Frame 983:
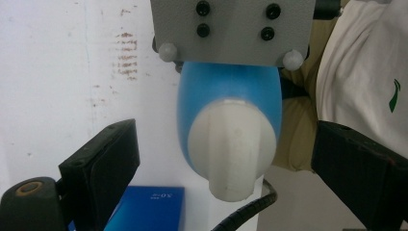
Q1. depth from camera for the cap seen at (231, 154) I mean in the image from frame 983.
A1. 7.6 cm

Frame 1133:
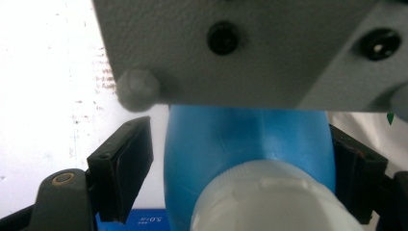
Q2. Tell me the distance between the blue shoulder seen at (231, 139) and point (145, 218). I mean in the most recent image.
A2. 31.0 cm

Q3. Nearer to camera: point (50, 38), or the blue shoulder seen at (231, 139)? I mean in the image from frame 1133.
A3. the blue shoulder seen at (231, 139)

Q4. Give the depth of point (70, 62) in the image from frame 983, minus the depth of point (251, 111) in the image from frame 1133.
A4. 25.9 cm

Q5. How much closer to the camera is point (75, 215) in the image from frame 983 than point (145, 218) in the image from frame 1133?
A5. 25.8 cm

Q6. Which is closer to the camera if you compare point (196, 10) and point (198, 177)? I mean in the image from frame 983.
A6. point (196, 10)

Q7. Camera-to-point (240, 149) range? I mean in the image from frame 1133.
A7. 6.9 cm

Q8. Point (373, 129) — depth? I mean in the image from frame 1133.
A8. 34.4 cm

